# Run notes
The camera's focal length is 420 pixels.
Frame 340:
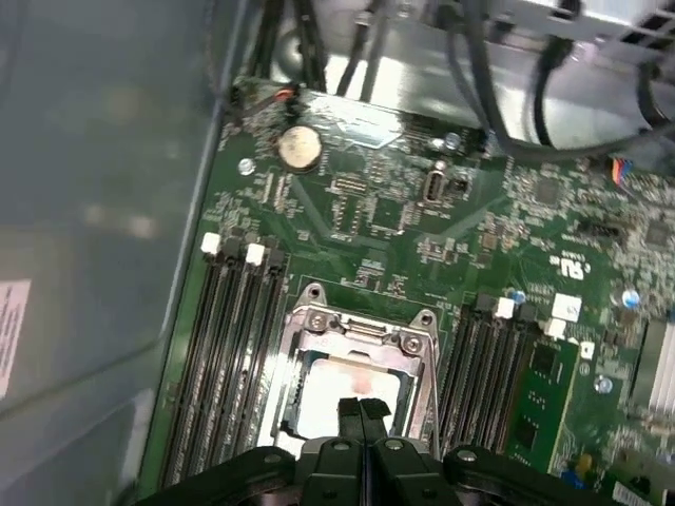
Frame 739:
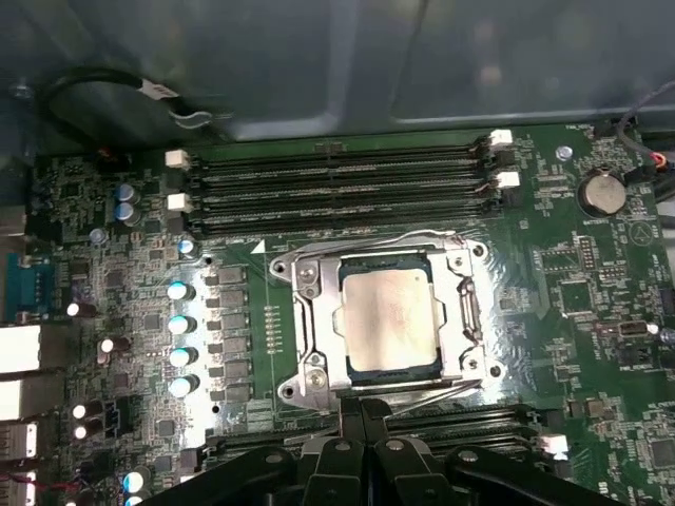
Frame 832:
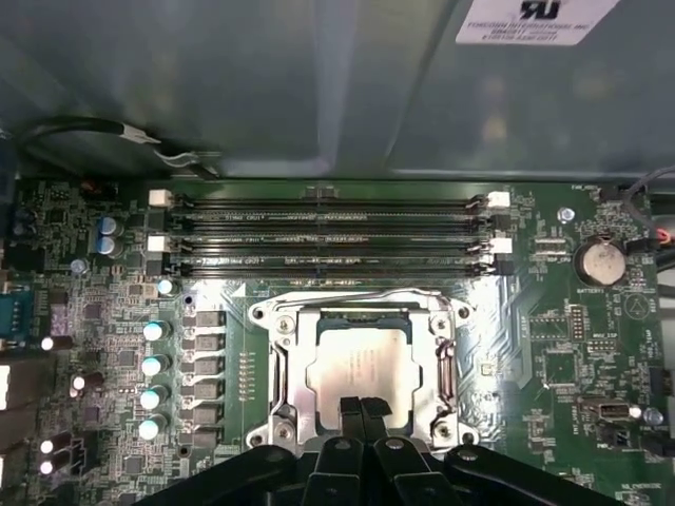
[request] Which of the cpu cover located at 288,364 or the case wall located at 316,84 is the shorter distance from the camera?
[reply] The case wall, it seems.
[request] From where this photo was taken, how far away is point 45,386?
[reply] Looks like 182 millimeters.
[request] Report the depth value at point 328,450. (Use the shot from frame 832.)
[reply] Depth: 109 millimeters.
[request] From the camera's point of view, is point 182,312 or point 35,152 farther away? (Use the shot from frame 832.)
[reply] Point 182,312 sits farther back.
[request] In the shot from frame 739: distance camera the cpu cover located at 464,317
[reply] That's 188 millimeters.
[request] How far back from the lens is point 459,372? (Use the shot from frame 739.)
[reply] 183 millimeters, roughly.
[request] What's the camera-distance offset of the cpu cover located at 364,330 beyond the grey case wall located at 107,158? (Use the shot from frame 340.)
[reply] The cpu cover located at 364,330 is 76 millimeters farther back.
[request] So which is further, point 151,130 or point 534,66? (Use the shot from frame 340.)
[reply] Point 534,66 lies farther out.
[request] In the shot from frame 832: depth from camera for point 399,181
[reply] 199 millimeters from the camera.
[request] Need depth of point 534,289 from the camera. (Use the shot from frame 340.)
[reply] Roughly 204 millimeters from the viewpoint.
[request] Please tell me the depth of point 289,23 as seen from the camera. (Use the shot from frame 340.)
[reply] I'd say 219 millimeters.
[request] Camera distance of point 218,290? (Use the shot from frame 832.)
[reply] The camera is 191 millimeters from point 218,290.
